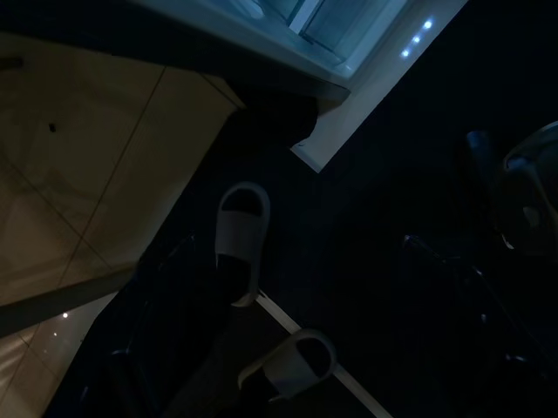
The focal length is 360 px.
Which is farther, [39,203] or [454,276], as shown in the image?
[39,203]

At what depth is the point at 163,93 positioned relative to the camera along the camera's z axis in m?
0.713

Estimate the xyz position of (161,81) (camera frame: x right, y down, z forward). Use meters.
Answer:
(-0.245, -0.254, 0.710)

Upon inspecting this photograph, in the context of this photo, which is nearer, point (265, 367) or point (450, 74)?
point (450, 74)

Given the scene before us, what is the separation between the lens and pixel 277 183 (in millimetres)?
654

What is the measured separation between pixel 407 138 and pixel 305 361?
44.5 centimetres

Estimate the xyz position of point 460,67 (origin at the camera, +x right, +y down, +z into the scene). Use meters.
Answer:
(0.271, -0.215, 0.541)

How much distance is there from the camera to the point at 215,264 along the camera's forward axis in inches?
28.27

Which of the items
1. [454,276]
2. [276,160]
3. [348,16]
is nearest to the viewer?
[454,276]

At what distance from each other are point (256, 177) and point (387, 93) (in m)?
0.269

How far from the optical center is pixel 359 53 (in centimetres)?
50.6

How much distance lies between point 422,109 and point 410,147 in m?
0.062

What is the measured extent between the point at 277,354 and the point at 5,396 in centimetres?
90.6

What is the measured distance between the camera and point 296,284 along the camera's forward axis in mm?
674

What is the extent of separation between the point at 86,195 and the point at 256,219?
0.455 m

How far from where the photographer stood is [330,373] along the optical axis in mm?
667

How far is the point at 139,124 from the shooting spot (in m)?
0.752

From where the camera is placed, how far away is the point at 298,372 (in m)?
0.668

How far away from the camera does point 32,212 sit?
89.8cm

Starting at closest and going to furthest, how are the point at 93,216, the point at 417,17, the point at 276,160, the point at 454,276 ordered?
the point at 454,276, the point at 417,17, the point at 276,160, the point at 93,216

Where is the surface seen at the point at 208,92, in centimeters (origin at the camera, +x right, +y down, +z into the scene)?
(-14.2, -21.8, 67.2)

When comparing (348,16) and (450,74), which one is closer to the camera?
(348,16)

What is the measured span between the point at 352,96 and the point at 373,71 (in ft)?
0.162
